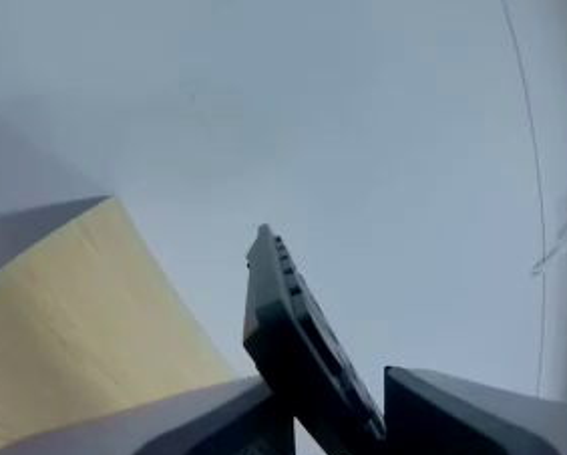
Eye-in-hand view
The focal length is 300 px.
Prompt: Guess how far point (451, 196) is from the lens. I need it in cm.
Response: That's 28.3 cm.

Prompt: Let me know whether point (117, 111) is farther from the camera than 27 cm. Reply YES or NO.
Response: NO

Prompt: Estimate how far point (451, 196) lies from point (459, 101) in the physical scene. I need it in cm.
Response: Best guess: 10.3 cm.

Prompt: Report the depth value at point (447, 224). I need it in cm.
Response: I'd estimate 28.7 cm.

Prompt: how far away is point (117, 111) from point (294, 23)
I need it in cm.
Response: Roughly 15.0 cm in a straight line.

